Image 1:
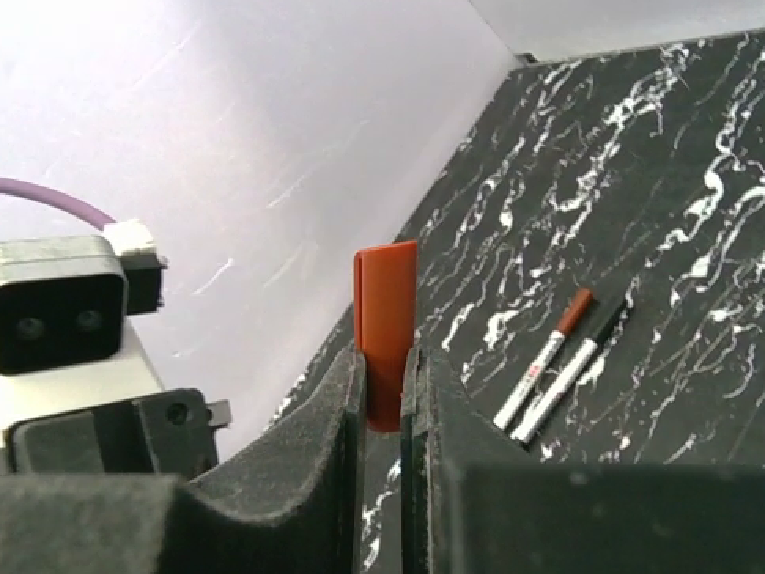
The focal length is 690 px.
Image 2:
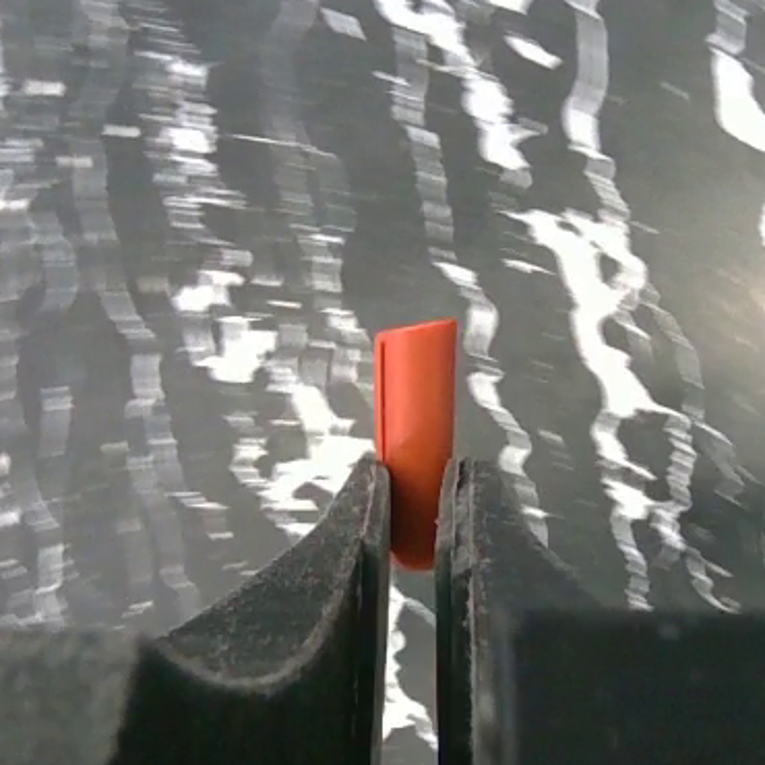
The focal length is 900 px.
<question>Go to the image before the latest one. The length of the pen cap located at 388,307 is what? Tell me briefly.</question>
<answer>Approximately 4.0cm.</answer>
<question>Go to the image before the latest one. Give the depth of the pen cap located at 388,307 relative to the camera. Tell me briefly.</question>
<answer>14.3cm or so.</answer>
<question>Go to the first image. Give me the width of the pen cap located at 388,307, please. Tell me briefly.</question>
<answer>That'd be about 1.2cm.</answer>
